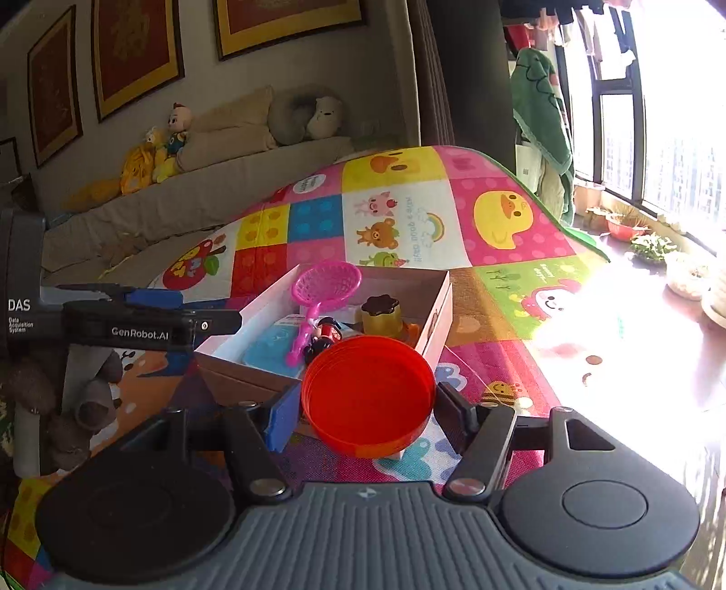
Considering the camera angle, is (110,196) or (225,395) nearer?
(225,395)

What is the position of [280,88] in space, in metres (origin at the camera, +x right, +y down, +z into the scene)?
(-0.391, -0.976, 1.254)

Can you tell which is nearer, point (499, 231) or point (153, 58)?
point (499, 231)

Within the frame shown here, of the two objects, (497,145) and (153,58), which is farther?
(153,58)

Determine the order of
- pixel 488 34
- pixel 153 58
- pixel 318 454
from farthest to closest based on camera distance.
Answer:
pixel 153 58
pixel 488 34
pixel 318 454

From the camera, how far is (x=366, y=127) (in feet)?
4.30

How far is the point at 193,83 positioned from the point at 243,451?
1.83 m

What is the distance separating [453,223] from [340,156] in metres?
0.77

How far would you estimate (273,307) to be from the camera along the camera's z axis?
1.295 feet

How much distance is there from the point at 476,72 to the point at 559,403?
1.09 metres

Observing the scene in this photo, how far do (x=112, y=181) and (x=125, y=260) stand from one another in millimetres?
650

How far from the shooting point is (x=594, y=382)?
0.925 feet

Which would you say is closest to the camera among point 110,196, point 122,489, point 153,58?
point 122,489

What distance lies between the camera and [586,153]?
2.51 m

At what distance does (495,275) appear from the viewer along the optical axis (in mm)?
497

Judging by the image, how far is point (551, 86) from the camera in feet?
3.60

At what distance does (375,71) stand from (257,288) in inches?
46.34

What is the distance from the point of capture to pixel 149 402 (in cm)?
33.3

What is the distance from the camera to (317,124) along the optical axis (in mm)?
1214

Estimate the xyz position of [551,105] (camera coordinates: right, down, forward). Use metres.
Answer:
(0.802, -0.874, 1.122)

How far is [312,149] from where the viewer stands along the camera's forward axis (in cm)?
120.4

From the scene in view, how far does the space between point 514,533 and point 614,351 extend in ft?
1.25

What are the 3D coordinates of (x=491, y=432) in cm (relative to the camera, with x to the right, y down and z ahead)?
(3.1, 3.2, 7.7)
